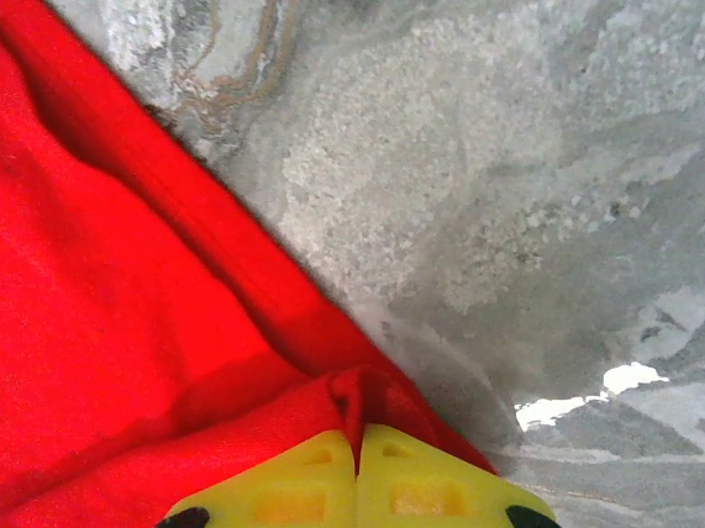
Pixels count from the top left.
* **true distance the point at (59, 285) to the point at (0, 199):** 2.8 cm
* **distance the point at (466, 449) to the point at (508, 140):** 6.5 cm
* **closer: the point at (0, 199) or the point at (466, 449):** the point at (466, 449)
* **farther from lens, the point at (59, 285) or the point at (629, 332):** the point at (59, 285)
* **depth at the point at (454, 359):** 10.1 cm
